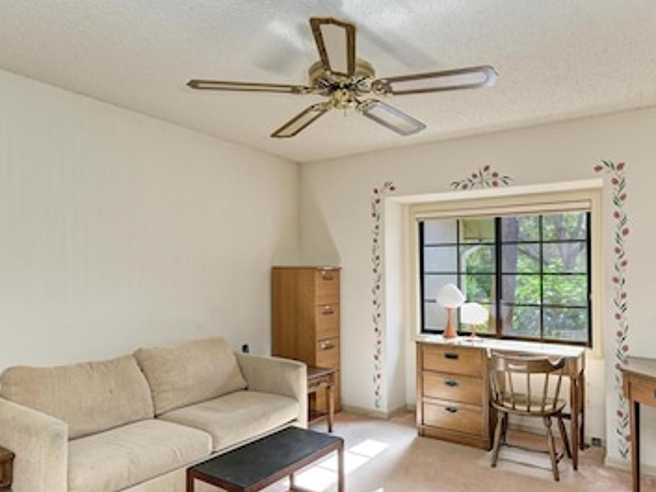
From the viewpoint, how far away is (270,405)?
3.29 m

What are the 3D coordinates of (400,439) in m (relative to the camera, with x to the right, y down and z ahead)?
(0.59, 1.56, 3.83)

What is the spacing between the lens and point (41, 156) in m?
3.00

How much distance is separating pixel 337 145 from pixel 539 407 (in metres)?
2.61

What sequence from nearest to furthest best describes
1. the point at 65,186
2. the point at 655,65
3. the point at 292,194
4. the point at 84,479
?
the point at 84,479 → the point at 655,65 → the point at 65,186 → the point at 292,194

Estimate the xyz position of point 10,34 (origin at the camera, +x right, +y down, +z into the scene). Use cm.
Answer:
(-147, -97, 239)

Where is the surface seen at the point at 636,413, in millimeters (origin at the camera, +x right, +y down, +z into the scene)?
(1868, 1017, 2859)

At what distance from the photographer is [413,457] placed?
3419 millimetres

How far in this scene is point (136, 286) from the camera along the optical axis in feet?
11.4

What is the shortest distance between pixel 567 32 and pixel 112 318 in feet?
10.2

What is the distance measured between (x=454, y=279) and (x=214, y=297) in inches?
86.5

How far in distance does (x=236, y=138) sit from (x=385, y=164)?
1.31 meters

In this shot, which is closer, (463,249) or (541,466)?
(541,466)

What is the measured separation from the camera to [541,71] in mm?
2700

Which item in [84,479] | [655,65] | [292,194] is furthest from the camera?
[292,194]

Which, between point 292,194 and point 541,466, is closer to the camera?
point 541,466

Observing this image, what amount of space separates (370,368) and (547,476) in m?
1.82

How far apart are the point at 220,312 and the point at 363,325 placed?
133 centimetres

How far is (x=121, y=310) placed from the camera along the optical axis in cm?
338

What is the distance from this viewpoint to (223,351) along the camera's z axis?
3.68 m

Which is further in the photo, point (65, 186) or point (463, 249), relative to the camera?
point (463, 249)

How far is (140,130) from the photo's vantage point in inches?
140

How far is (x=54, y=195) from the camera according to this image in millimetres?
3049
